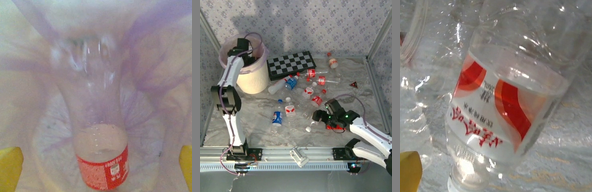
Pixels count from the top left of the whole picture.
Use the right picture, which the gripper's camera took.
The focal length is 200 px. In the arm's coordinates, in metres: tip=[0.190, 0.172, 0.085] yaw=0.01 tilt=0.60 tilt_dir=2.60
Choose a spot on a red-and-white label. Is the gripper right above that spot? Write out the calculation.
Red-and-white label: at (506, 96)
Where the gripper would land: (524, 146)
Error right in the picture: about -0.005 m
Error up in the picture: about 0.030 m
Picture right, in the arm's axes = (cos(yaw), sin(yaw)) = (cos(0.01), sin(0.01)) = (1.000, 0.010)
Picture up, in the arm's axes = (-sin(yaw), cos(yaw)) = (-0.010, 1.000)
Move = error right * picture right + error up * picture up = -0.005 * (1.000, 0.010) + 0.030 * (-0.010, 1.000) = (-0.005, 0.030) m
New position = tip + move = (0.190, 0.172) + (-0.005, 0.030) = (0.185, 0.202) m
Length of the move = sqrt((-0.005)^2 + 0.030^2) = 0.030 m
Lined up (within 0.02 m)? 0.030 >= 0.02, so no
